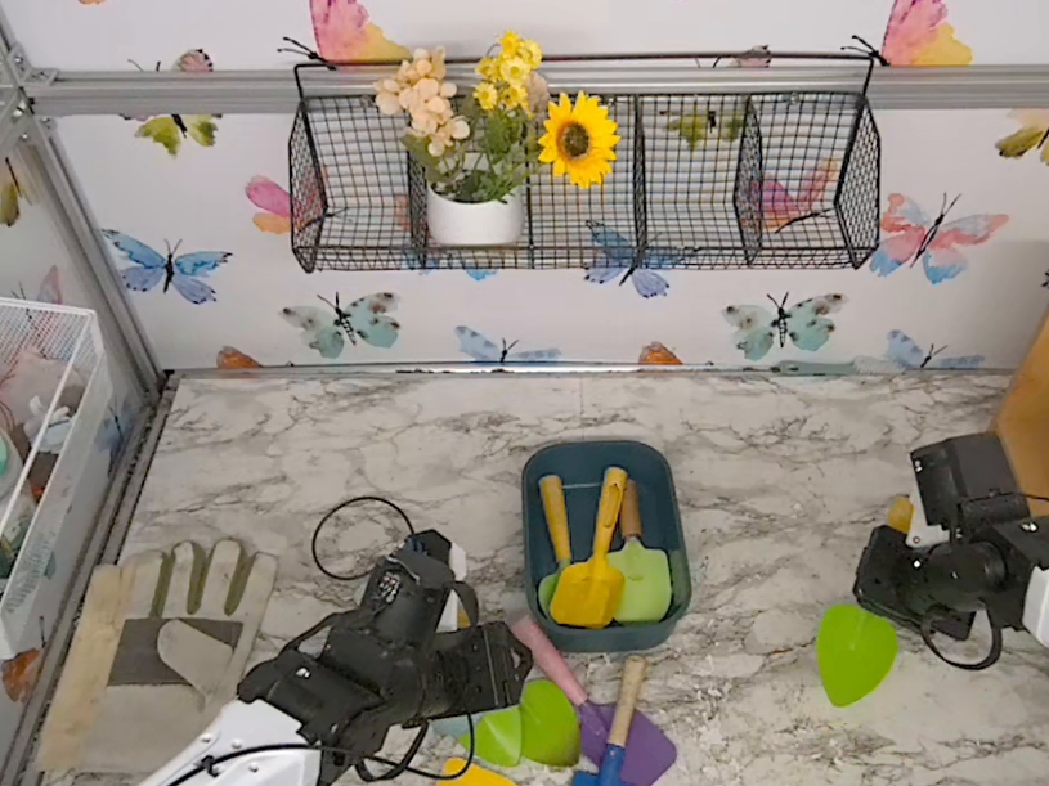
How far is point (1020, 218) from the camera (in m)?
1.09
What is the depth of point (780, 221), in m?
1.13
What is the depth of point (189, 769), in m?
0.52
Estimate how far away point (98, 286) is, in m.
1.12
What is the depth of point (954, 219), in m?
1.10
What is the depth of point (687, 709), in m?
0.95
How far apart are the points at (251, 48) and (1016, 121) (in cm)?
77.7
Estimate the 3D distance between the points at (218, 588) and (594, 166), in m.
0.58
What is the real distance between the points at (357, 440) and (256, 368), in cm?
20.3
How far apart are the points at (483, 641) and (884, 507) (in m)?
0.57
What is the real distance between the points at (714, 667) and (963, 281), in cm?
56.0
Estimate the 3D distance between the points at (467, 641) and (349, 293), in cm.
59.9
